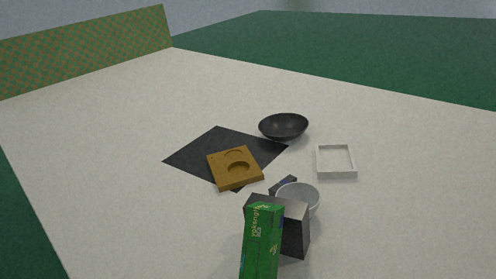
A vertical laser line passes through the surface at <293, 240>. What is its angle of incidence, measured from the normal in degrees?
~90 degrees
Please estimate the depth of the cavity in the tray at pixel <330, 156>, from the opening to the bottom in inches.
~0.4in
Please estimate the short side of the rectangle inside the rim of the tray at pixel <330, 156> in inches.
~2.6in
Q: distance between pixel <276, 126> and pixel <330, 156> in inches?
~7.9in
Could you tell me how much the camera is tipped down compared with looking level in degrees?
~30 degrees
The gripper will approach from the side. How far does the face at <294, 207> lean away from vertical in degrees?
~90 degrees
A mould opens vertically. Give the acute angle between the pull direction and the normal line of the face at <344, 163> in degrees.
~0 degrees
